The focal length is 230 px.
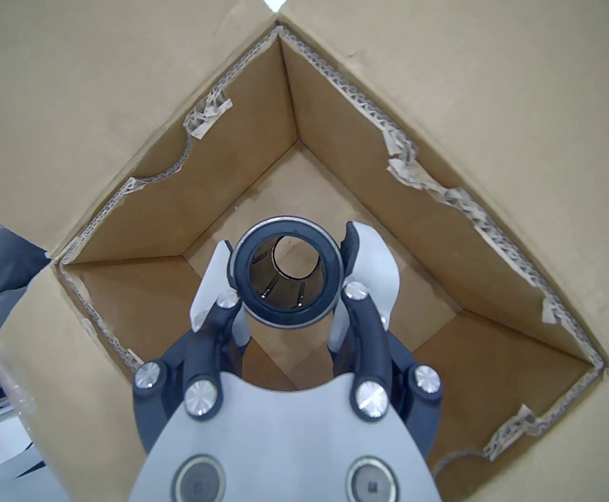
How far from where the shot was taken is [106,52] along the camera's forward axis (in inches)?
4.69

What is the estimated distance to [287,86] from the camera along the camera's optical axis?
184 millimetres

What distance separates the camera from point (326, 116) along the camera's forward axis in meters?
0.176

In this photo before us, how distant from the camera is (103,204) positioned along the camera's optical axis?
0.488 feet

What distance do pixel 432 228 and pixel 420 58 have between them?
0.114 m

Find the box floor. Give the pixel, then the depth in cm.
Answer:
(305, 191), 28.4 cm

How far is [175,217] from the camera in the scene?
21.9 cm

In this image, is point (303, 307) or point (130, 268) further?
point (130, 268)

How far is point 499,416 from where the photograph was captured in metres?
0.139

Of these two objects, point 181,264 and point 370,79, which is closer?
point 370,79

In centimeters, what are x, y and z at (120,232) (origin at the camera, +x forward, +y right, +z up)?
(17.5, -14.1, 0.9)

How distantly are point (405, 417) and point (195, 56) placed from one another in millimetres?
202

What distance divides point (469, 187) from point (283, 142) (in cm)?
19.9

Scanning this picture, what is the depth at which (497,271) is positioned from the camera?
0.455 feet

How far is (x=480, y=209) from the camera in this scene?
0.397 ft

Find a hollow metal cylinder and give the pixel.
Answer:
(287, 276)

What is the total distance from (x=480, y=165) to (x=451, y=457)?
19.6 cm

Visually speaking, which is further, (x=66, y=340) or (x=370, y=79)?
(x=66, y=340)

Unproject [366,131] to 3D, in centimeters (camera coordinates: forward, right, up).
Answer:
(14.6, 4.5, 7.3)
